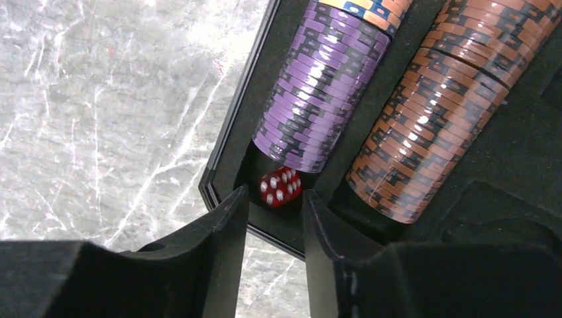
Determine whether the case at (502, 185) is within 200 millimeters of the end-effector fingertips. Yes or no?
yes
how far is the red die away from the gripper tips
6 millimeters
